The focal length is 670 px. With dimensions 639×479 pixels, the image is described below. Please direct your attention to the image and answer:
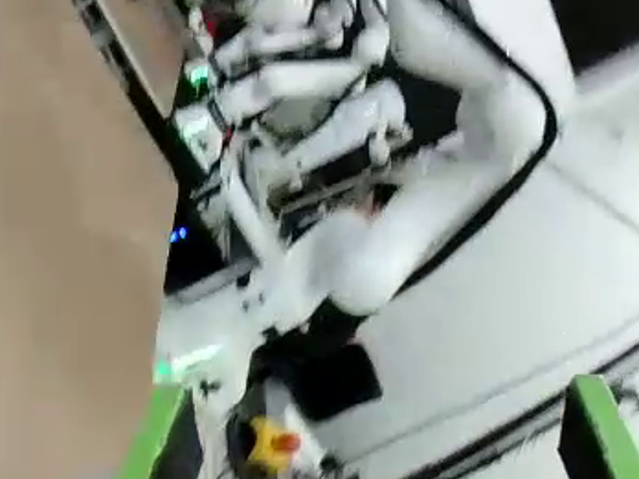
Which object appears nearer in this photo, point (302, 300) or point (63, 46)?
point (63, 46)

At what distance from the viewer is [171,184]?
1.089 m

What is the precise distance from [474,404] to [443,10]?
94.30 inches

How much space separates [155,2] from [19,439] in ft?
7.959

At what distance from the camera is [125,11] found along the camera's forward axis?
1.950m

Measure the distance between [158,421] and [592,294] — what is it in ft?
12.022

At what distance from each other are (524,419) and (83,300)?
1.764ft

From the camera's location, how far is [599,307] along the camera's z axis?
3.347m

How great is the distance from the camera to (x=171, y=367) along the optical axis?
3.318 feet

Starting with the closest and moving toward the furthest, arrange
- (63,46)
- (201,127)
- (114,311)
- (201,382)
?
(114,311), (63,46), (201,382), (201,127)

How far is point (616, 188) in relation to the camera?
3994 mm

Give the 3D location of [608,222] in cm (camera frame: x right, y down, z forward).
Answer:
(177.5, -9.2, 382.8)

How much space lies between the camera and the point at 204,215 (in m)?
2.908

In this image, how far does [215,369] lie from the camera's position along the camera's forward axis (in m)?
1.045

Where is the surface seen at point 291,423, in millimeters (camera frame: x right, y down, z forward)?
(-66, 402, 1422)

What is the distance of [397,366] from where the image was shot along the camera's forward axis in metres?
3.762

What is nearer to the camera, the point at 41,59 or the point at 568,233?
the point at 41,59

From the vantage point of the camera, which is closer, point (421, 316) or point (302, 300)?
point (302, 300)

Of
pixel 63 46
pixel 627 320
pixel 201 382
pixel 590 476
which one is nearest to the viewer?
pixel 590 476

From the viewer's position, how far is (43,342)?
469 millimetres

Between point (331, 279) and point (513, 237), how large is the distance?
3.376m

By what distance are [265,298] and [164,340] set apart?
6.91 inches

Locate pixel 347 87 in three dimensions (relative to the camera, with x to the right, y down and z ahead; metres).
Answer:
(0.089, -0.498, 2.136)
